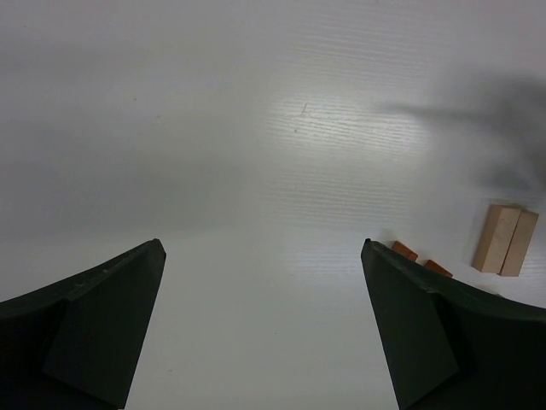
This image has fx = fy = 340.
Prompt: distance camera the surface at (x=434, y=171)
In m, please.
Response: Somewhere near 0.334 metres.

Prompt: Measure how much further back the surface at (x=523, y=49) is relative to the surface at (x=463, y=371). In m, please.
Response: The surface at (x=523, y=49) is 0.246 metres farther back.

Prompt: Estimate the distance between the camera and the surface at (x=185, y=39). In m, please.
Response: The camera is 0.264 metres from the surface at (x=185, y=39).

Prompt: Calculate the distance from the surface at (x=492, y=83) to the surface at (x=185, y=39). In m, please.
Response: 0.286 metres or so.

